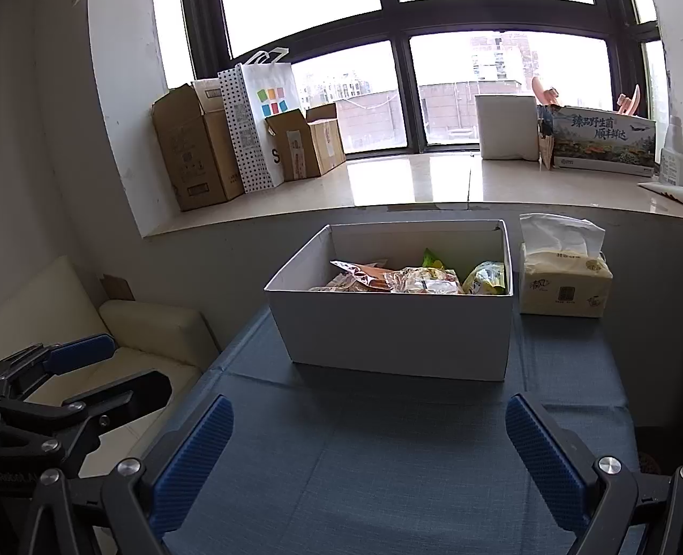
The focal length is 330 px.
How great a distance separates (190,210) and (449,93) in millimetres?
918

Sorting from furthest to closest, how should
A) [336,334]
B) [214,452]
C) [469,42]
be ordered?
1. [469,42]
2. [336,334]
3. [214,452]

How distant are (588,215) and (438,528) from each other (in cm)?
50.4

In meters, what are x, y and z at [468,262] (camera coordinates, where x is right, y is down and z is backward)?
(0.197, -0.026, -0.486)

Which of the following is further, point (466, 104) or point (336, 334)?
point (466, 104)

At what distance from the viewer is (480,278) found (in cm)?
36.6

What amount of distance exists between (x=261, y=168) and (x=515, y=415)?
968 mm

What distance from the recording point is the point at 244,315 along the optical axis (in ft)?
2.854

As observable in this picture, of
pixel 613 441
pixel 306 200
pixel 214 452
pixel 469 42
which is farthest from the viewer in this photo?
pixel 469 42

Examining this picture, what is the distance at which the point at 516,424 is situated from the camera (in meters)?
0.089

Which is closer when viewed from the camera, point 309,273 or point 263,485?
point 263,485

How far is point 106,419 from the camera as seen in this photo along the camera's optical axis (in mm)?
98

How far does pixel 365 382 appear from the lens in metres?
0.390

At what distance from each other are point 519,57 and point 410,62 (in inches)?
13.91

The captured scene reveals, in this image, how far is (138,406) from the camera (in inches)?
4.60

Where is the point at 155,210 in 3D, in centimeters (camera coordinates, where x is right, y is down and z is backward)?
(-60.2, -22.3, -92.8)

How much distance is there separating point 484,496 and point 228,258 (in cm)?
72.5

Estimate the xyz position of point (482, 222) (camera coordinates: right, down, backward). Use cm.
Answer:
(20.7, -8.5, -45.3)

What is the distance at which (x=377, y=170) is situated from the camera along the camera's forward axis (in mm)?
857

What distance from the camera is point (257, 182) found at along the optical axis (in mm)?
944

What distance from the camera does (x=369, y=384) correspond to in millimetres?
386

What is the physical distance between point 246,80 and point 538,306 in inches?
35.56

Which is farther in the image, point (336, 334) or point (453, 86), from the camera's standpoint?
point (453, 86)
